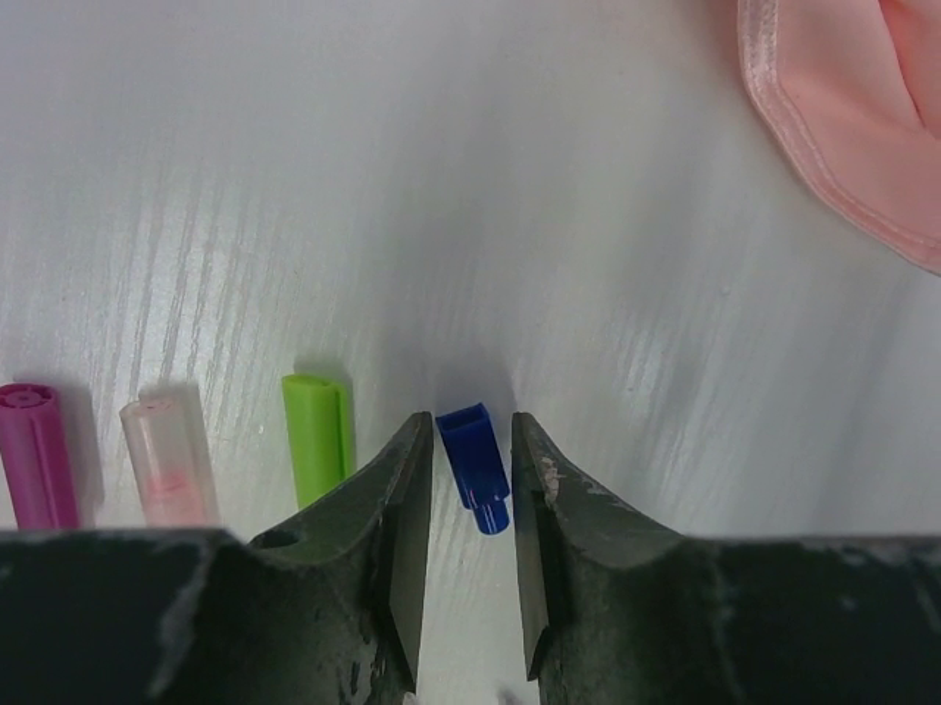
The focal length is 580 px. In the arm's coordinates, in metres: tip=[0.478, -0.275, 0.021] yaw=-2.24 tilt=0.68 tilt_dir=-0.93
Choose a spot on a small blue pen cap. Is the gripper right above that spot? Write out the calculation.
Small blue pen cap: at (474, 457)
Where the gripper would land: (470, 425)
Error right in the picture ≈ 0.000 m
Error up in the picture ≈ -0.008 m
Picture right, in the arm's axes = (cos(yaw), sin(yaw)) = (cos(-2.24), sin(-2.24)) = (-0.620, -0.784)
Picture up, in the arm's axes = (-sin(yaw), cos(yaw)) = (0.784, -0.620)
Move = error right × picture right + error up × picture up = 0.000 × (-0.620, -0.784) + (-0.008) × (0.784, -0.620) = (-0.006, 0.005) m
Goal = tip + move = (0.478, -0.275) + (-0.006, 0.005) = (0.472, -0.270) m
Length of the move = √((-0.006)² + 0.005²) = 0.008 m
Lined up (within 0.02 m)? 0.008 < 0.02, so yes
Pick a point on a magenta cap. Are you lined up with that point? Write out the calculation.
Magenta cap: at (36, 454)
Where the gripper would land: (470, 425)
Error right in the picture ≈ -0.099 m
Error up in the picture ≈ 0.002 m
Picture right, in the arm's axes = (cos(yaw), sin(yaw)) = (cos(-2.24), sin(-2.24)) = (-0.620, -0.784)
Picture up, in the arm's axes = (-sin(yaw), cos(yaw)) = (0.784, -0.620)
Move = error right × picture right + error up × picture up = -0.099 × (-0.620, -0.784) + 0.002 × (0.784, -0.620) = (0.063, 0.076) m
Goal = tip + move = (0.478, -0.275) + (0.063, 0.076) = (0.541, -0.199) m
Length of the move = √(0.063² + 0.076²) = 0.099 m
Lined up (within 0.02 m)? 0.099 ≥ 0.02, so no
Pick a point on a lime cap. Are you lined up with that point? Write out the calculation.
Lime cap: at (316, 436)
Where the gripper would land: (470, 425)
Error right in the picture ≈ -0.038 m
Error up in the picture ≈ 0.002 m
Picture right, in the arm's axes = (cos(yaw), sin(yaw)) = (cos(-2.24), sin(-2.24)) = (-0.620, -0.784)
Picture up, in the arm's axes = (-sin(yaw), cos(yaw)) = (0.784, -0.620)
Move = error right × picture right + error up × picture up = -0.038 × (-0.620, -0.784) + 0.002 × (0.784, -0.620) = (0.025, 0.029) m
Goal = tip + move = (0.478, -0.275) + (0.025, 0.029) = (0.503, -0.246) m
Length of the move = √(0.025² + 0.029²) = 0.038 m
Lined up (within 0.02 m)? 0.038 ≥ 0.02, so no
